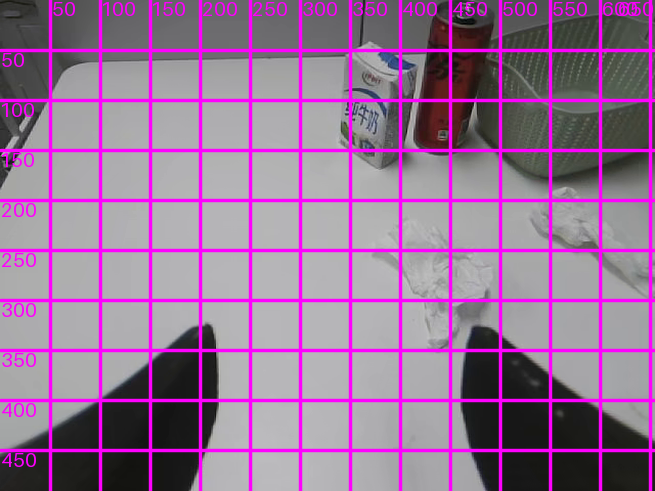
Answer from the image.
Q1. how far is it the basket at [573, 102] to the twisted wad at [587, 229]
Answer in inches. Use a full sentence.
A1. distance from the basket at [573, 102] to the twisted wad at [587, 229] is roughly 8.9 in

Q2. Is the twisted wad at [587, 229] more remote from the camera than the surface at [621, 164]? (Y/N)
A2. N

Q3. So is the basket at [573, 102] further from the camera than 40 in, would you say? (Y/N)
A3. N

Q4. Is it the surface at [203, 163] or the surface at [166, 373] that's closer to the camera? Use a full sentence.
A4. Comparing how far the surface at [203, 163] and the surface at [166, 373] are from the camera, the nearer is the surface at [166, 373].

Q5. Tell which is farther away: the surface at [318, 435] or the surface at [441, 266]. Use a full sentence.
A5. Of the two, the surface at [318, 435] and the surface at [441, 266], the farther is the surface at [441, 266].

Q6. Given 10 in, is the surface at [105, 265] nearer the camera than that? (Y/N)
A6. N

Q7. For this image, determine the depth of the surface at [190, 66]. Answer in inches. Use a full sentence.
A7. Seen from the camera, the surface at [190, 66] lies at a depth of 26.6 in.

